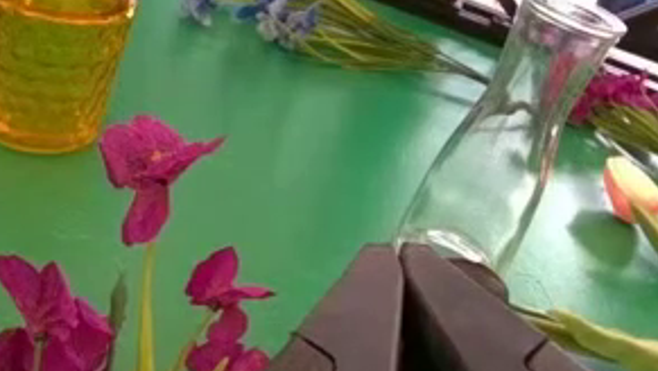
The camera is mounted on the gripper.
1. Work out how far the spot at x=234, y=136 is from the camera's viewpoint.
roughly 424 mm
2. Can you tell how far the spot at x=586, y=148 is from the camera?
roughly 585 mm
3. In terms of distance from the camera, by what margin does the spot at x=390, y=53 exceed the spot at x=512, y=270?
roughly 195 mm
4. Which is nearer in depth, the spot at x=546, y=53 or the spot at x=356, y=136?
the spot at x=546, y=53
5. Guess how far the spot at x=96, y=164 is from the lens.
roughly 359 mm
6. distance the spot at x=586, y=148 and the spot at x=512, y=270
roughly 223 mm
